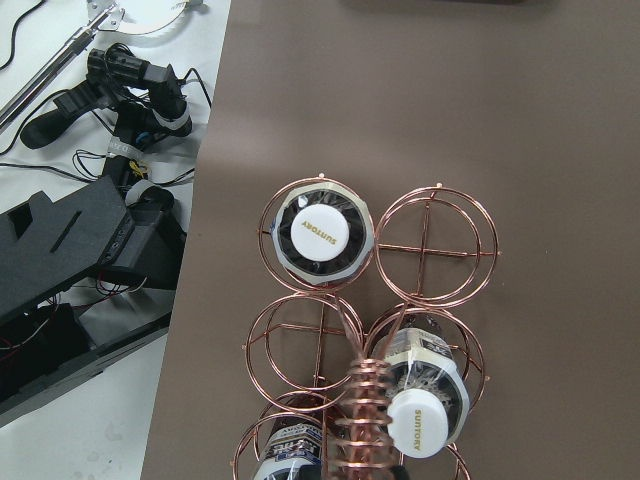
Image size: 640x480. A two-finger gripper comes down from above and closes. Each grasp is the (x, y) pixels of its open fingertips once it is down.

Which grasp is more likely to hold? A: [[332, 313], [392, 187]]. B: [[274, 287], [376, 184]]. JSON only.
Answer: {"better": "B", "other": "slips"}

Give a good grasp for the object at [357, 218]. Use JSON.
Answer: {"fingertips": [[298, 297], [353, 171]]}

